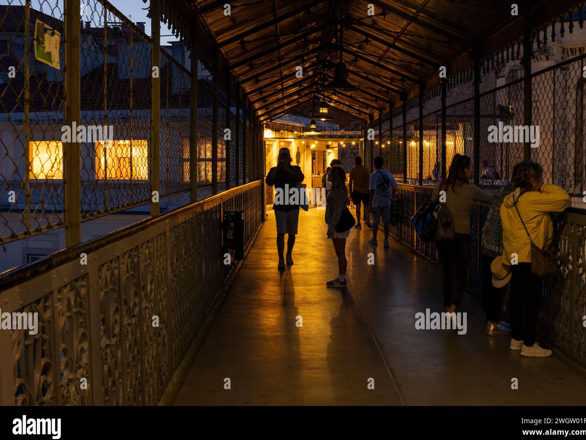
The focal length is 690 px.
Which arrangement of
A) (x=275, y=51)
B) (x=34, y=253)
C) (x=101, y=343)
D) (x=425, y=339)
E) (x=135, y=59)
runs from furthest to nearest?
(x=34, y=253), (x=275, y=51), (x=425, y=339), (x=135, y=59), (x=101, y=343)

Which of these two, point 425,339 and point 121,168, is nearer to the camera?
point 121,168

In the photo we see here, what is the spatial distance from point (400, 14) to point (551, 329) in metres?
5.12

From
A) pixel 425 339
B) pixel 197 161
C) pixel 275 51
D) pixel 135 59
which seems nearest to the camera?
pixel 135 59

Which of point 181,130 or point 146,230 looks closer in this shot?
point 146,230

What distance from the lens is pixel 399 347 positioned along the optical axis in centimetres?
580

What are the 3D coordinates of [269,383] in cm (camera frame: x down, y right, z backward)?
(114, -17, -479)

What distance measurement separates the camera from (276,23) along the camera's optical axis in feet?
32.7

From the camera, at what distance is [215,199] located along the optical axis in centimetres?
756

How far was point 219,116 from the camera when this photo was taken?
37.5 ft

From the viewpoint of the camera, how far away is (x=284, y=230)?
10017mm

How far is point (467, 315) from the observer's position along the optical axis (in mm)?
7077

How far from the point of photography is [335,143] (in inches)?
1810

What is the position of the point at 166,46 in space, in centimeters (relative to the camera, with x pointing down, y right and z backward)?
(-697, -506, -2755)

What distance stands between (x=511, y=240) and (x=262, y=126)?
1819cm

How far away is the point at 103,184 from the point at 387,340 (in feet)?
9.91

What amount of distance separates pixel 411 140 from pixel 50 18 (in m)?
12.9

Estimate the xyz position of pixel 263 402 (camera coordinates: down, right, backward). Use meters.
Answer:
(1.18, -0.19, -4.41)

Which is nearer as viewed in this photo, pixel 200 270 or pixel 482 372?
pixel 482 372

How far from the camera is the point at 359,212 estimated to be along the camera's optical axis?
1713 cm

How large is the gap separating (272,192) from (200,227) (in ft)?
65.2

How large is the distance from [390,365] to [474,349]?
93 cm

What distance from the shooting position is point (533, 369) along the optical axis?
521cm
